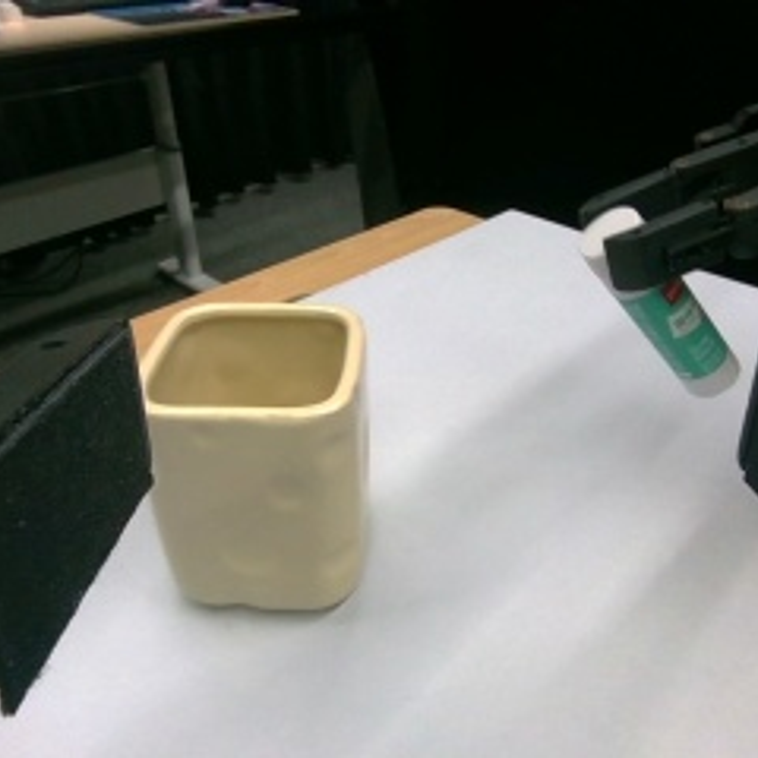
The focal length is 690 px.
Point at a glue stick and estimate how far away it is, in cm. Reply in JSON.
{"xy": [664, 307], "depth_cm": 27.3}
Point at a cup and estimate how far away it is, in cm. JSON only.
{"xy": [251, 364], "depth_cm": 30.6}
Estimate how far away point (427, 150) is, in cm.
146.9
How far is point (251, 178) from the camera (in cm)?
255.4
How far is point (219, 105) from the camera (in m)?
2.35
